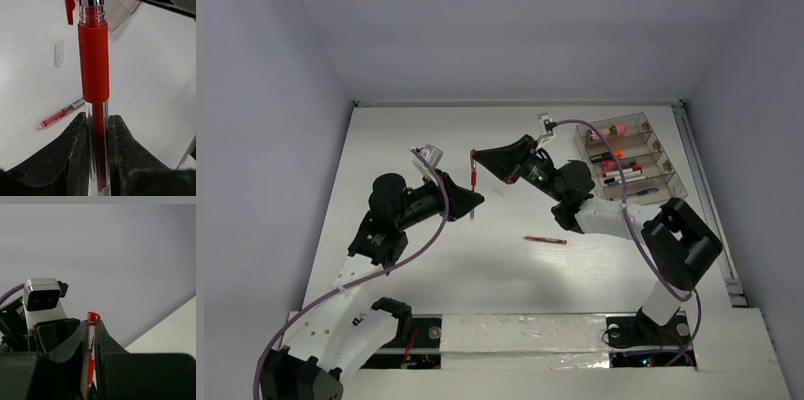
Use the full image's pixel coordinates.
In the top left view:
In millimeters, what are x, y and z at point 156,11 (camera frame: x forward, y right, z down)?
(653, 132, -195)

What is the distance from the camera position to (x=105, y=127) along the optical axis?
12.0cm

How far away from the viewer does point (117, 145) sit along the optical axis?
0.099 meters

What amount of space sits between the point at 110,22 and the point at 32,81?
211 mm

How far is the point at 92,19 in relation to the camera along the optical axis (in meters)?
0.093

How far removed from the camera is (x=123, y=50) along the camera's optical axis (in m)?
0.543

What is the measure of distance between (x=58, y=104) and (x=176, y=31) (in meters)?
0.376

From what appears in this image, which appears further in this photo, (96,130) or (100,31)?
(96,130)

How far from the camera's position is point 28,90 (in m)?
0.406

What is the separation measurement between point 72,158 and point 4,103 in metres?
0.313

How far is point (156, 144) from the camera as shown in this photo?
49.9 centimetres

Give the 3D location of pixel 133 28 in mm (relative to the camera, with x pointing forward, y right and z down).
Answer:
(585, 72, -140)

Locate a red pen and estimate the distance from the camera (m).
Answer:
(94, 57), 0.100 m

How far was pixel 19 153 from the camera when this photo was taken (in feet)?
1.207

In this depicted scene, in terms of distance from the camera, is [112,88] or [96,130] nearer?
[96,130]

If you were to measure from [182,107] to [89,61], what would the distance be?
505 millimetres

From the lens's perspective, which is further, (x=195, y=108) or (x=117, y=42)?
(x=195, y=108)

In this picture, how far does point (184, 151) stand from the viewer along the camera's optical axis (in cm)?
53.1
